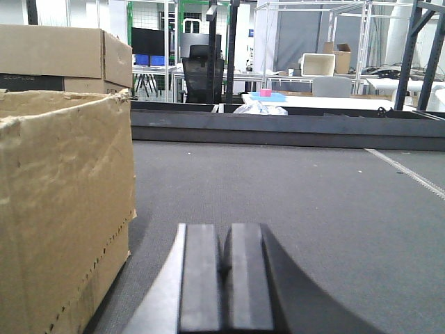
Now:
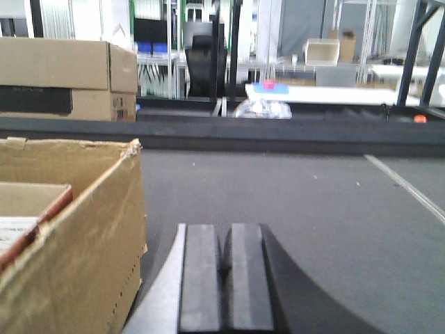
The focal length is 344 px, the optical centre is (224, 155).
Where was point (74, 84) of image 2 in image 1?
[66, 72]
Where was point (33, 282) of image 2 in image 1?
out of view
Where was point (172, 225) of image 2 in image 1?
[165, 205]
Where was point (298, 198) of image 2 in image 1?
[298, 182]
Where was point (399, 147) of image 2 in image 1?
[400, 140]
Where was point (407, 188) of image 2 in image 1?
[411, 176]
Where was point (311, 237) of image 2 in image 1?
[314, 215]
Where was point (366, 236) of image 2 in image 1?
[371, 214]
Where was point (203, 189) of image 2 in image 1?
[198, 173]
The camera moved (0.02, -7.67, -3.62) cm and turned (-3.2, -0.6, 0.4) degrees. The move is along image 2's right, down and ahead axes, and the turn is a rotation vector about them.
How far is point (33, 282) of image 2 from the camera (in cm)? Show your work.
In image 1: out of view, so can't triangulate
Estimated depth ≈ 20.4 cm
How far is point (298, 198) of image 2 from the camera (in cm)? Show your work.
In image 1: (298, 182)
Lens distortion: small
Corrected for the turn = (298, 182) rotated by (3.2, 0.6, -0.4) degrees = (302, 162)
Parallax in y = 162 - 198 = -36 px
Pixels from centre = 162 - 155 = 7 px
Depth = (focal length × move down - pixels from centre × move ahead) / parallax = (344 × (-7.67) - 7 × (-3.62)) / (-36) = (-2638.48 - (-25.34)) / (-36) = -2613.14 / (-36) = 72.6 cm
